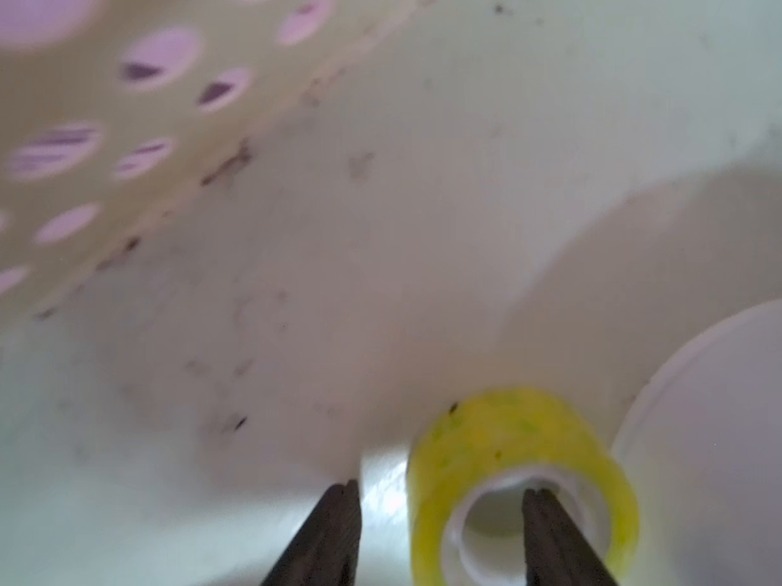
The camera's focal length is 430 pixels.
> What is the yellow tape roll at (511,439)'s position relative to the fingertips, in the tool frame? No need to be exact.
Right by 13 millimeters, up by 24 millimeters, back by 4 millimeters
